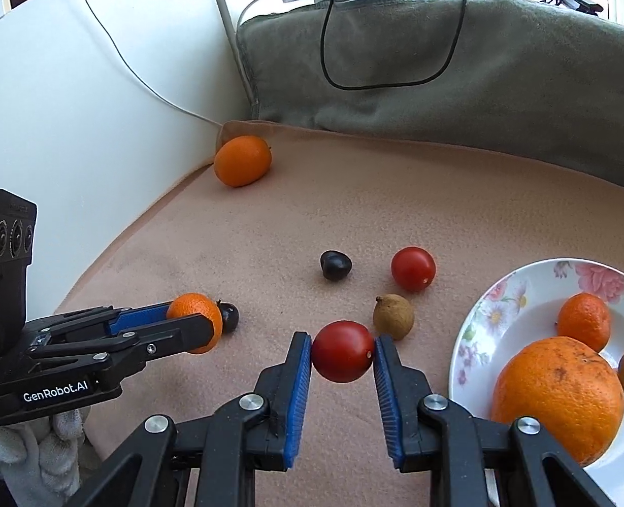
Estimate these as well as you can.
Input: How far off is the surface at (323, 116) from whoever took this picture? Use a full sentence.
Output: The surface at (323, 116) appears at a camera distance of 420 millimeters.
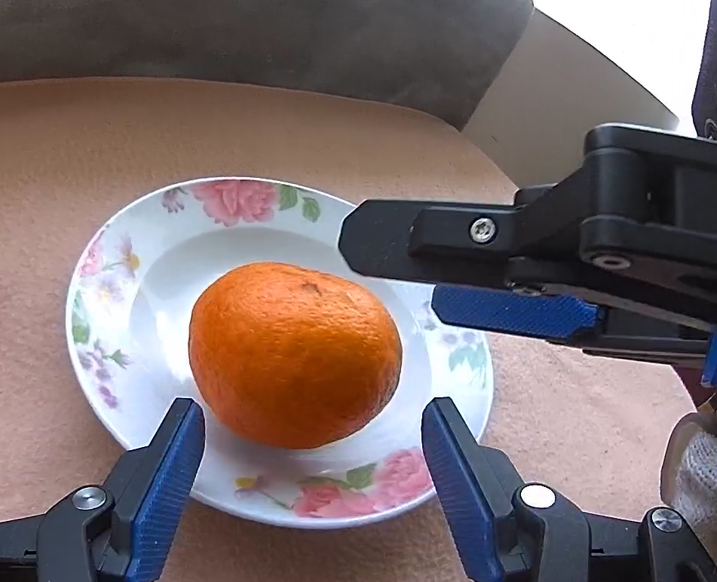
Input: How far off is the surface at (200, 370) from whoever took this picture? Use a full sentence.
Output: The surface at (200, 370) appears at a camera distance of 132 millimeters.
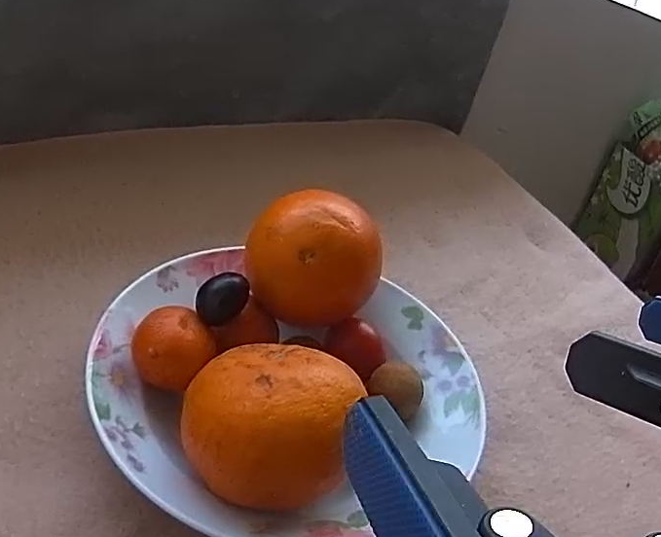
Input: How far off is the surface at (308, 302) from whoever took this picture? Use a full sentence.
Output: The surface at (308, 302) appears at a camera distance of 261 millimeters.
